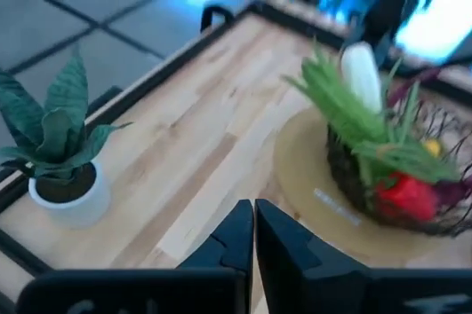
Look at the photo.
<question>The small white pot at column 76, row 214 is where the red pepper has to end up. Which way does it move, left or right? Answer in JSON.</question>
<answer>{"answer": "left"}</answer>
<question>Hey, the place where the basket at column 439, row 124 is: how would the small white pot at column 76, row 214 have to move to get there, in the camera's left/right, up/down and forward/back? [mm] Use signs: + is left and down and forward. Answer in JSON.</question>
<answer>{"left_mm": -739, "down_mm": -168, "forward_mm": 292}</answer>
<question>Would you say the red pepper is wider than 84mm? Answer in JSON.</question>
<answer>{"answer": false}</answer>
<question>Should the basket at column 439, row 124 go down or up in the frame in order to reach the red pepper? Answer in JSON.</question>
<answer>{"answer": "down"}</answer>
<question>does moving the basket at column 439, row 124 to the red pepper mean bringing it closer to the camera or farther from the camera? Answer in JSON.</question>
<answer>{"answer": "closer"}</answer>
